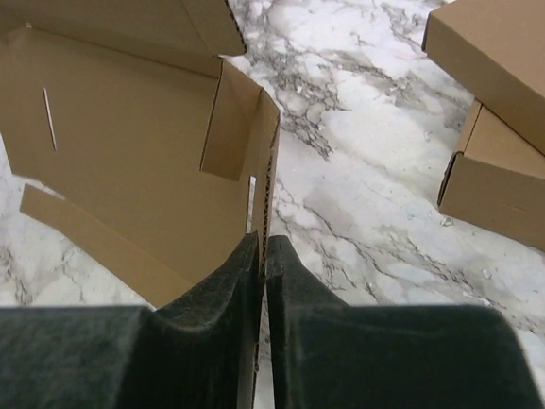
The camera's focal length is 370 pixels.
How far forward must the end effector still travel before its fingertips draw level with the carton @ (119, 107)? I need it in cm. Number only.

9

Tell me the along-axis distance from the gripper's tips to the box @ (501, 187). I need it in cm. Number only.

6

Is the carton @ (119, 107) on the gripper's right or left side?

left

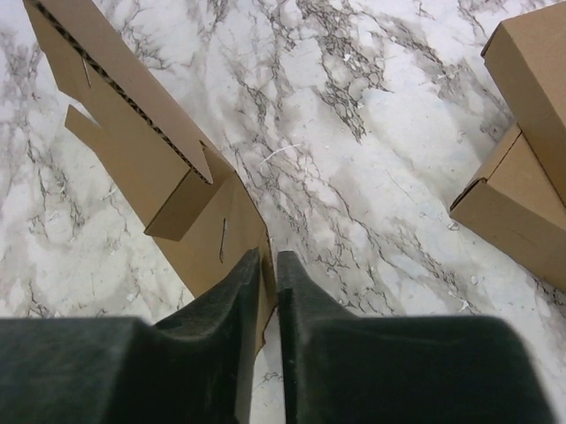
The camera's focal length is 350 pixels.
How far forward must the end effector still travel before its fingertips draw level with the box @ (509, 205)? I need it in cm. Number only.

5

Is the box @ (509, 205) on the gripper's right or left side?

right

